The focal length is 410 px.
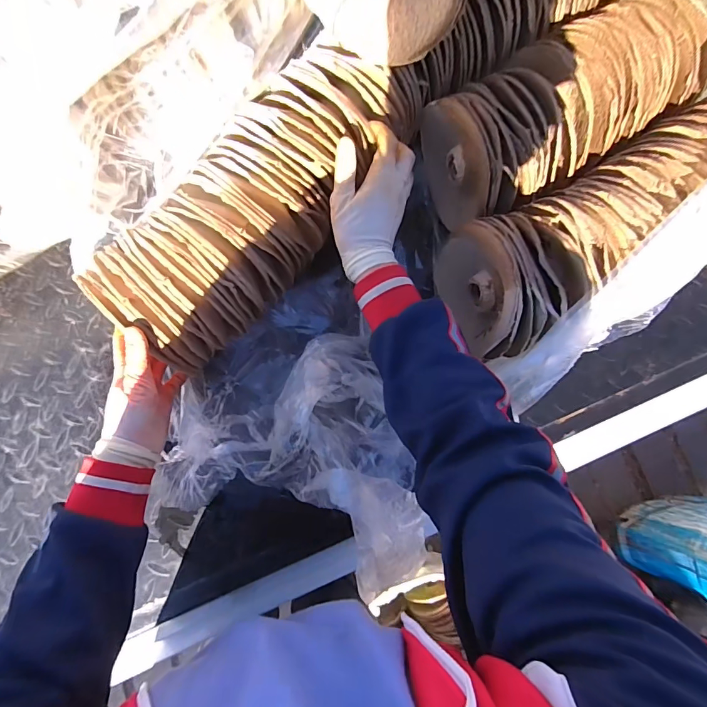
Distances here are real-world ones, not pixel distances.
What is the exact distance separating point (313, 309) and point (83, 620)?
399 millimetres

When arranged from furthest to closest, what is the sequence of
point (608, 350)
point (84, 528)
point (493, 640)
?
point (608, 350)
point (84, 528)
point (493, 640)

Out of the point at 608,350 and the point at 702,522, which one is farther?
the point at 702,522

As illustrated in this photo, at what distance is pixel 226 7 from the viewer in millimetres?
398

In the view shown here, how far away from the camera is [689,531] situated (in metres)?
1.073

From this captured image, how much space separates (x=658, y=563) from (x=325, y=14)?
1.428m

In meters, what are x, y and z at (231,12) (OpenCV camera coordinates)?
(-0.118, -0.326, 0.403)

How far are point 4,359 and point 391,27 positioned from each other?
0.607m

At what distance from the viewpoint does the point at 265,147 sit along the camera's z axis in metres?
0.435

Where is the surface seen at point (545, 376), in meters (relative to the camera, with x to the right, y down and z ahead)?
(0.198, 0.024, 0.435)

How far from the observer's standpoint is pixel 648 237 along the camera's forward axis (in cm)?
43.0

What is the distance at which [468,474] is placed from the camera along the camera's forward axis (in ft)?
1.039

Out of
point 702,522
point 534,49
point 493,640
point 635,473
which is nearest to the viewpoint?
point 493,640

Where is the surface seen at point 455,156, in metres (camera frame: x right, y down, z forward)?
(0.123, -0.239, 0.514)

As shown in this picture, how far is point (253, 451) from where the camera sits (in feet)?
1.612

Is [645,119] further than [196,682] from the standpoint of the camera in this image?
Yes

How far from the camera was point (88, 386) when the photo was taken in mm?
530

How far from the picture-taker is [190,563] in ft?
1.629

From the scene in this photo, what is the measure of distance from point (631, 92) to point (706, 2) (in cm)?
14.8

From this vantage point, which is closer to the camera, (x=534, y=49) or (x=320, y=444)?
(x=320, y=444)

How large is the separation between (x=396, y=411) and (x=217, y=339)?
208mm

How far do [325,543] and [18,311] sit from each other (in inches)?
20.14

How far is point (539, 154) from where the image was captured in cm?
46.6
